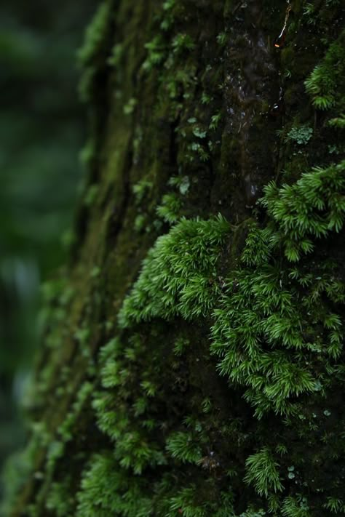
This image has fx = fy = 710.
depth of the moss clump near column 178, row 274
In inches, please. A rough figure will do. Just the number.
13
